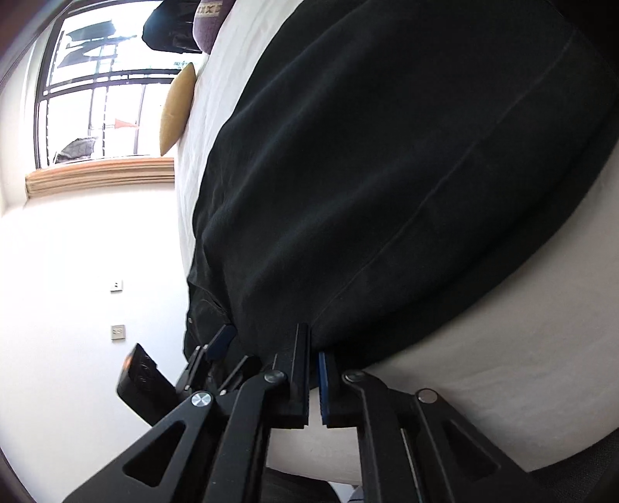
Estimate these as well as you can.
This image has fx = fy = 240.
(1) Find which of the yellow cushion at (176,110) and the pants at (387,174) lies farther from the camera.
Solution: The more distant is the yellow cushion.
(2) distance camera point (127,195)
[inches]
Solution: Close to 70.3 in.
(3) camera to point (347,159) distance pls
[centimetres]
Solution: Estimated at 10.3 cm.
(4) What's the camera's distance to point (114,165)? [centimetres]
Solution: Depth: 167.1 cm.
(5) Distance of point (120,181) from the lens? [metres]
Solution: Its depth is about 1.791 m.
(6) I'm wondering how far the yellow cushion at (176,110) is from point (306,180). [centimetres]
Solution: About 95.3 cm apart.
